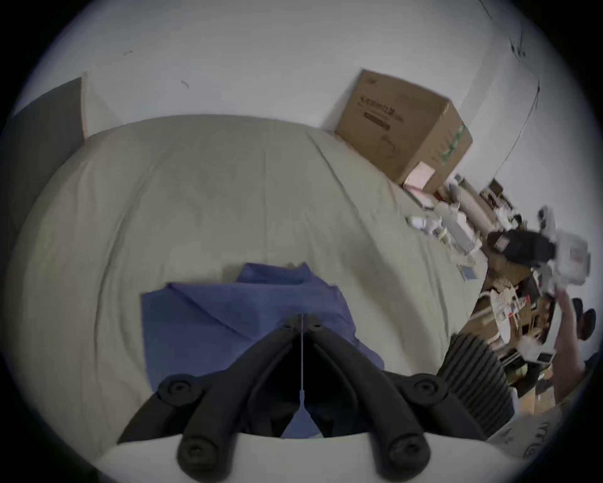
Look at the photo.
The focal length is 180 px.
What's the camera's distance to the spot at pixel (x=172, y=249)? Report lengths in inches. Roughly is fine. about 8 in
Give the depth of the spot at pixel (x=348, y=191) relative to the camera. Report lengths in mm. about 479 mm
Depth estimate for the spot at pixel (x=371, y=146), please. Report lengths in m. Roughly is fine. about 0.82 m
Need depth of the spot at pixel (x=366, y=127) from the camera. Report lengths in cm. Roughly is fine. about 82 cm
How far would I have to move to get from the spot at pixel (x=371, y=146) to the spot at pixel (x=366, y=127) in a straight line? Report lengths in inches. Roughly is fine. about 5 in
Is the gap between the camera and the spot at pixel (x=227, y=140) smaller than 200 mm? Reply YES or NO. NO
